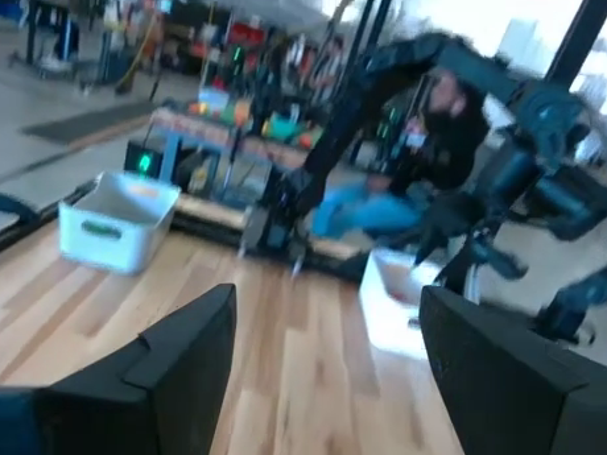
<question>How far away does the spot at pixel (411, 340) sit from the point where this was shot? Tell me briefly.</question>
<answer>It's roughly 64.7 cm from the lens.</answer>
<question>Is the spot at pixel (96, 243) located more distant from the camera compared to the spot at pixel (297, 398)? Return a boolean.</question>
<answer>True</answer>
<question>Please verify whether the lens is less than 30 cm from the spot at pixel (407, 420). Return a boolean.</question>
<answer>False</answer>
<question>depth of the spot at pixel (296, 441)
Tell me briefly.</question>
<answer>Close to 44.5 cm.</answer>
